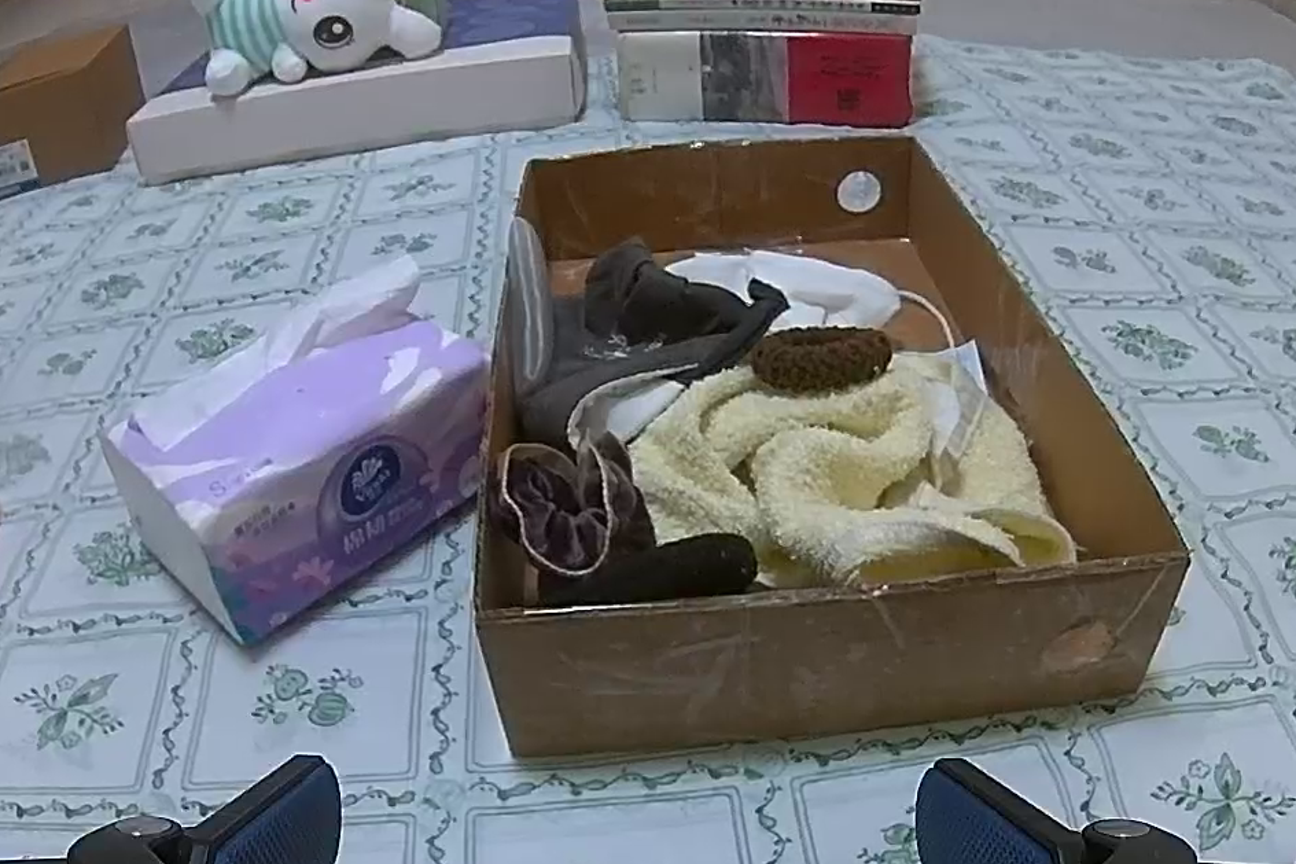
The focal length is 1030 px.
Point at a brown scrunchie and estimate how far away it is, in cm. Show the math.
Location: (821, 360)
Edges: (750, 364), (891, 357)
Apparent span = √((891 - 750)² + (364 - 357)²) = 141 px
Physical span ≈ 5.2 cm
Depth = focal length · physical span / apparent span = 1030 · 5.2 / 141 = 38.0 cm
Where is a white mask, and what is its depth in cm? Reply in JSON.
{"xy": [825, 285], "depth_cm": 45.8}
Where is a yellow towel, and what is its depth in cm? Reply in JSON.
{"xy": [839, 456], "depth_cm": 33.6}
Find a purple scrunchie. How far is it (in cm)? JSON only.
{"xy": [571, 504], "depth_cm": 31.3}
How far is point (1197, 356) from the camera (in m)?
0.47
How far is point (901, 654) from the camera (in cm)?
29.1
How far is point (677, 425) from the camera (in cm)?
35.7
